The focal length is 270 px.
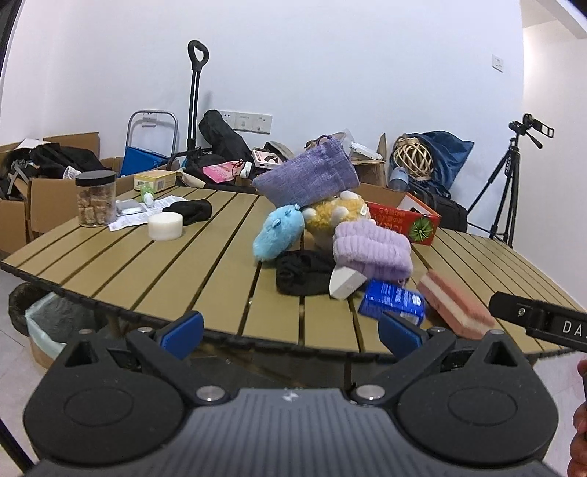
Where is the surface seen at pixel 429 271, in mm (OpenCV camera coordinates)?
(177, 34, 320)

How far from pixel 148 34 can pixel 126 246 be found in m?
1.364

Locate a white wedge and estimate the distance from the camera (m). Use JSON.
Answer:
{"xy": [345, 283], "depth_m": 0.319}

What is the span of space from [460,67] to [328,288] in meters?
1.473

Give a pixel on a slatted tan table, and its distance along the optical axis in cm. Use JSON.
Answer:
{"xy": [154, 264], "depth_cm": 33.8}

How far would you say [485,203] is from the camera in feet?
4.176

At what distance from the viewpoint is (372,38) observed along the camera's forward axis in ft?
3.299

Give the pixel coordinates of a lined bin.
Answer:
[48, 323]

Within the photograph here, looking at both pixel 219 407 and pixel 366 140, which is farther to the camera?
pixel 366 140

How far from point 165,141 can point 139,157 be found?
6.26 inches

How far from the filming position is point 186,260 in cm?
36.4

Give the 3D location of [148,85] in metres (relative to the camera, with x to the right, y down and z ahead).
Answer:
(-0.743, -0.826, 1.097)

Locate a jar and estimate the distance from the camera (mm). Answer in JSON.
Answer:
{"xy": [95, 200], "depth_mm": 399}

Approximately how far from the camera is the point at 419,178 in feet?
3.567

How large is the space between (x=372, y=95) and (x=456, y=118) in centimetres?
48.4

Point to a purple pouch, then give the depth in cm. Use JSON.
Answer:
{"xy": [308, 176], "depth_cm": 36.1}

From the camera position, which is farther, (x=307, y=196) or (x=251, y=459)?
(x=307, y=196)

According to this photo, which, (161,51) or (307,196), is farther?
(161,51)

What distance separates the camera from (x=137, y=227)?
0.440 m

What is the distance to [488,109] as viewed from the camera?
1088mm

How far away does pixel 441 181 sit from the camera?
1.045 meters

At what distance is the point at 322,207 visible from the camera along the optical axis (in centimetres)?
38.0

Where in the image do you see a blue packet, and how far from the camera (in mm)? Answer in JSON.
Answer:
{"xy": [393, 299], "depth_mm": 292}
